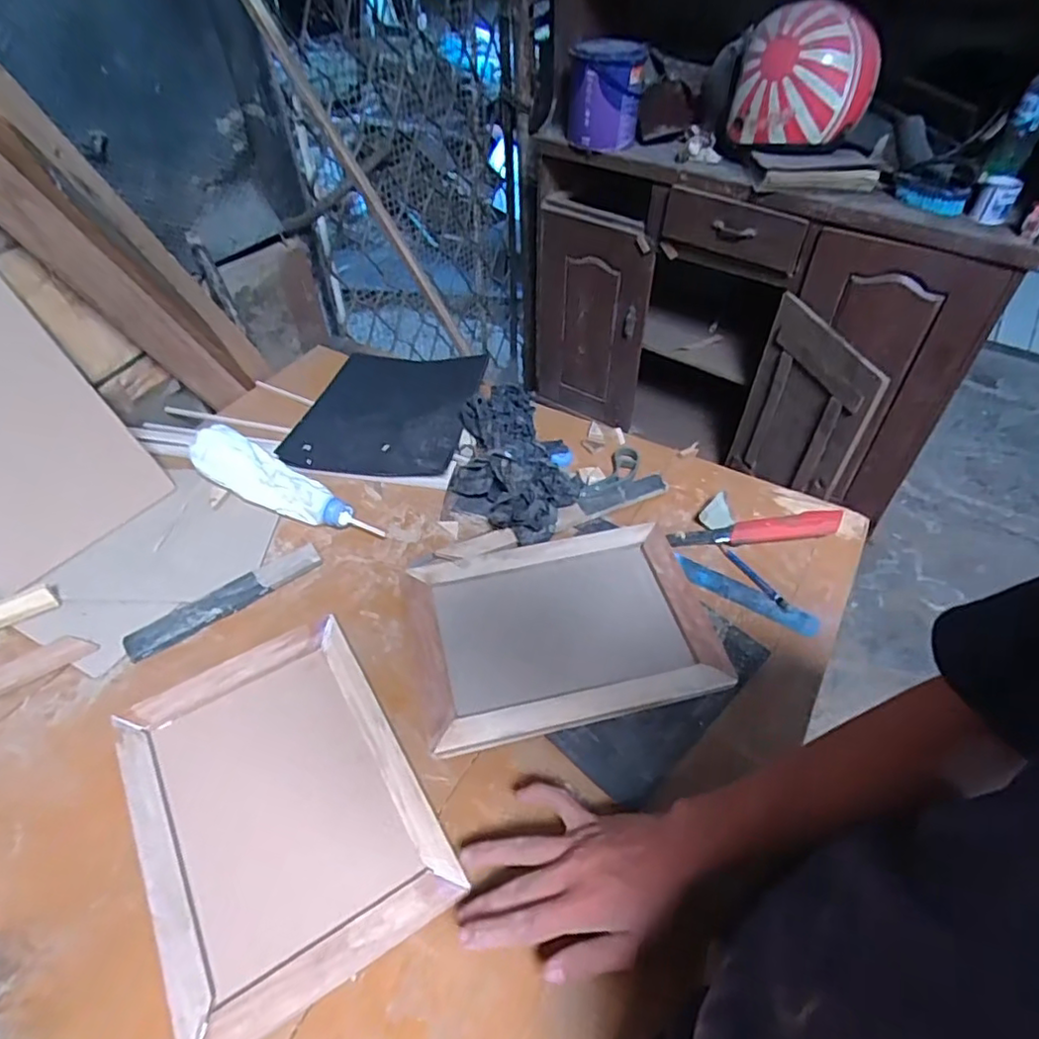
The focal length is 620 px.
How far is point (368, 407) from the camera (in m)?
0.858
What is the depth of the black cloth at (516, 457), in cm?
77.9
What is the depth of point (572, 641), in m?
0.640
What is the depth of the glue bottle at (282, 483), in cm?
76.0
